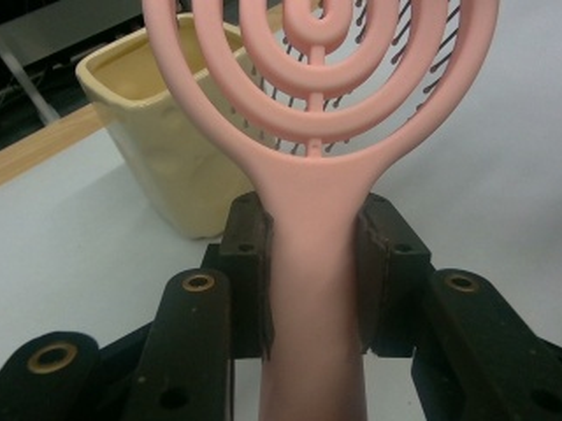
Operator: Taking depth into account, what's the distance between the point at (18,102) and the point at (100,281)?
[a] 557.8 cm
[b] 177.7 cm
[c] 314.8 cm
Robot: [b]
Operator: Between the point at (65,227) and the point at (518,246), which is further from where the shot was taken?
[a] the point at (518,246)
[b] the point at (65,227)
Robot: [b]
Operator: What is the distance between the camera and the point at (313,230)?
[a] 14.5 cm
[b] 7.5 cm
[c] 3.9 cm
[d] 2.0 cm
Robot: [b]
Operator: Give me the depth of the point at (100,281).
[a] 47.5 cm
[b] 24.8 cm
Robot: [b]
Operator: What depth does the camera see the point at (190,230) at?
[a] 24.4 cm
[b] 13.4 cm
Robot: [a]
Operator: Estimate the distance between the camera and the point at (181,260).
[a] 12.9 cm
[b] 6.6 cm
[c] 25.1 cm
[d] 3.4 cm
Robot: [c]
Operator: How far off is the point at (18,102) from whoever took this picture?
[a] 161.1 cm
[b] 570.9 cm
[c] 303.3 cm
[d] 85.6 cm
Robot: [a]
